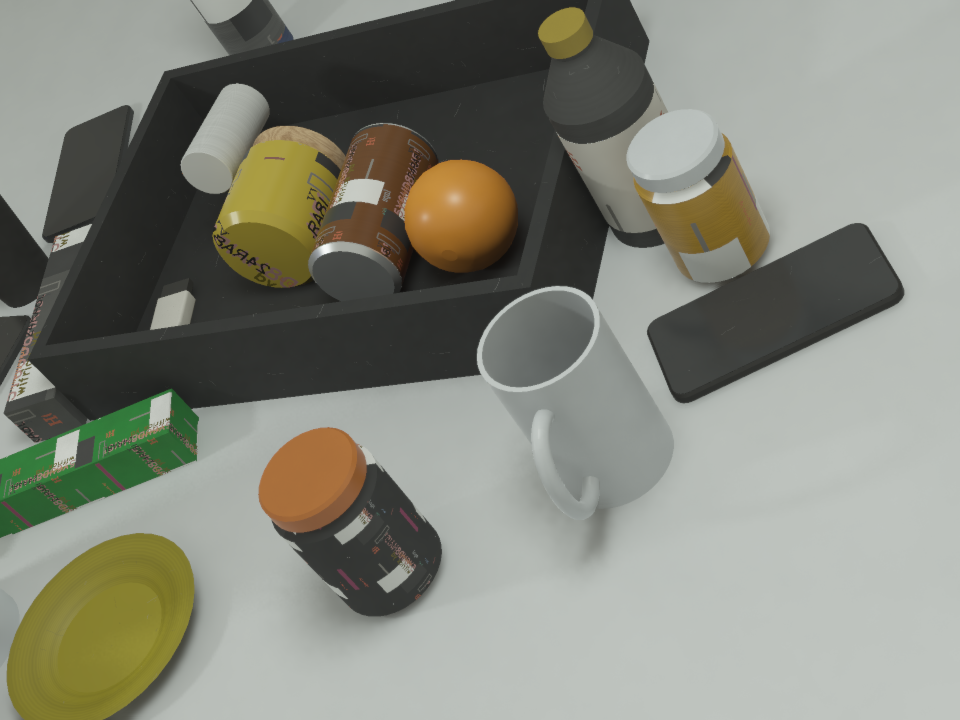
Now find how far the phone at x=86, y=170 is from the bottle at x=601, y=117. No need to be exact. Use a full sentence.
A straight line from the bottle at x=601, y=117 to the phone at x=86, y=170 would be 61 centimeters long.

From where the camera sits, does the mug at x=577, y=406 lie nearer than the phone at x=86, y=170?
yep

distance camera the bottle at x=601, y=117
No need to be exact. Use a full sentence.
The camera sees the bottle at x=601, y=117 at a depth of 95 centimeters.

